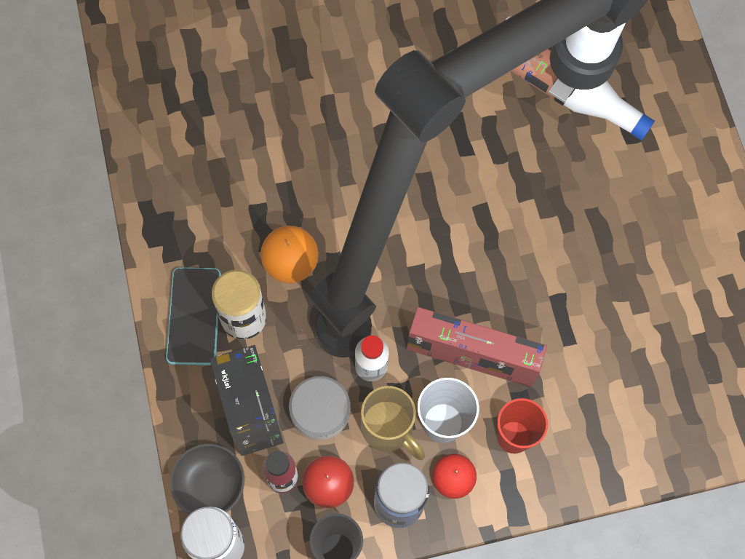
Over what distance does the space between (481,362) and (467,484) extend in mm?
170

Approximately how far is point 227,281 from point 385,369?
0.254m

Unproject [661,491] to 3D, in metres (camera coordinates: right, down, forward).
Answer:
(0.400, 0.294, 1.632)

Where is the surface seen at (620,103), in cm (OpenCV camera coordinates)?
(31.8, -22.5, 150.8)

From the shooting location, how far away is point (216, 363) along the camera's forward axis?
4.939 feet

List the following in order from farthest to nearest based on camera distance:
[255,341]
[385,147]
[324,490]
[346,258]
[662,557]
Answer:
[662,557] > [255,341] > [324,490] > [346,258] > [385,147]

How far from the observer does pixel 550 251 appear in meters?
1.745

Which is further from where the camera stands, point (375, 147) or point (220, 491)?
point (375, 147)

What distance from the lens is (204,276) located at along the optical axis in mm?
1715

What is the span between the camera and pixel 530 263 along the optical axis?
68.42 inches

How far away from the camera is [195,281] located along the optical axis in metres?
1.712

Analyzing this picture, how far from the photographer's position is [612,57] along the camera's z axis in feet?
4.623

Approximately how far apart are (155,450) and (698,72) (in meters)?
1.340

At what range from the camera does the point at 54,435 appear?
2.483 meters

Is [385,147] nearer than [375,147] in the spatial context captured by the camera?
Yes

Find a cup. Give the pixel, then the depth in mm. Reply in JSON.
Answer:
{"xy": [336, 538], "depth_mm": 1600}

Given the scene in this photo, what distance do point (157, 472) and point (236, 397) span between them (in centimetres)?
104.0

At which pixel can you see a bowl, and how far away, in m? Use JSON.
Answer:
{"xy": [206, 478], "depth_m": 1.624}

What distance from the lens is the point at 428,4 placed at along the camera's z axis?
1.878m
